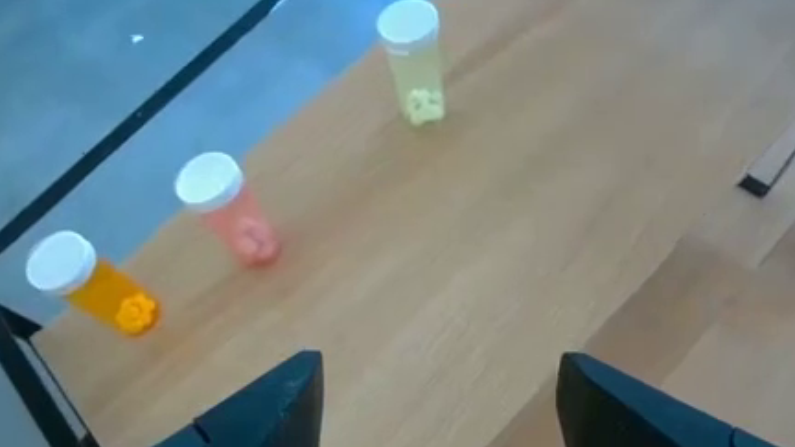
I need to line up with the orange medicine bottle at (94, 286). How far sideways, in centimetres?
left by 13.3
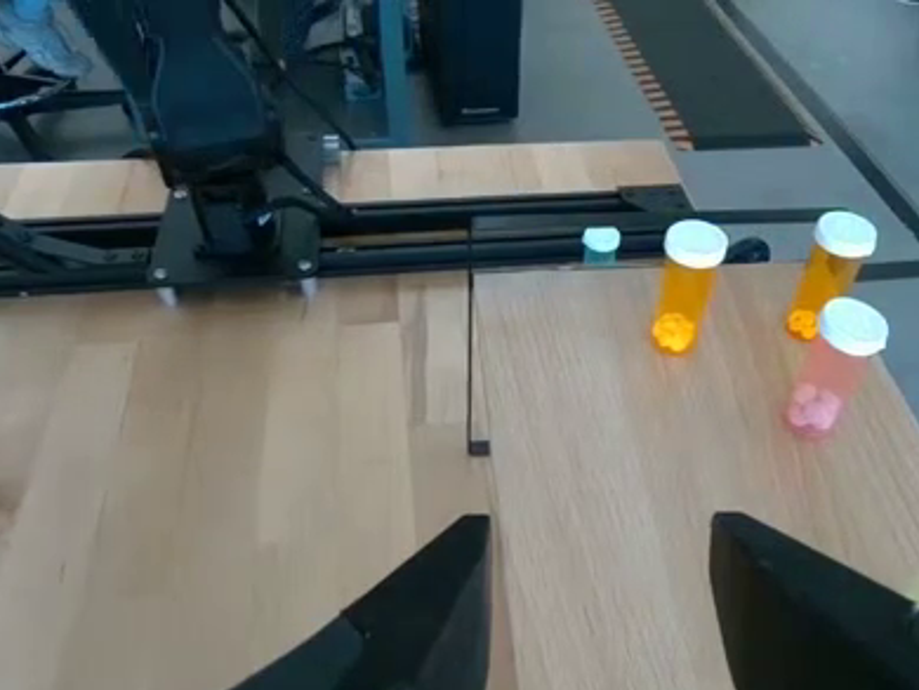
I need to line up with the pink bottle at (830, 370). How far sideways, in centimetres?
right by 10.6
